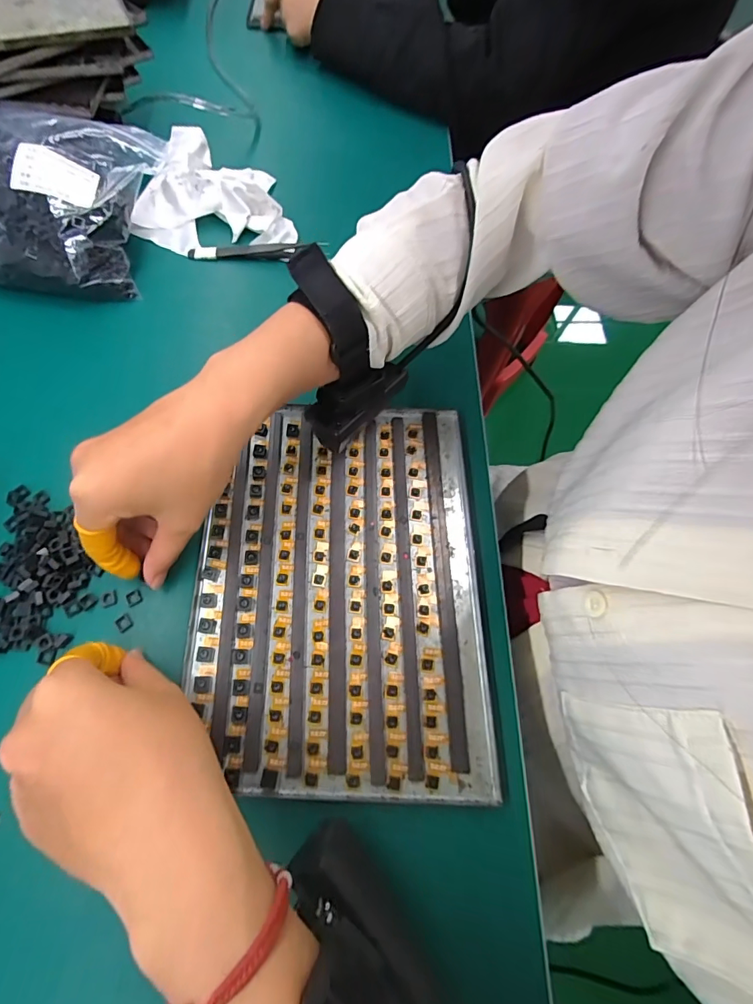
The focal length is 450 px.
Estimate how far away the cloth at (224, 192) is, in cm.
44.6
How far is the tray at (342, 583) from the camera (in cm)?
29.5
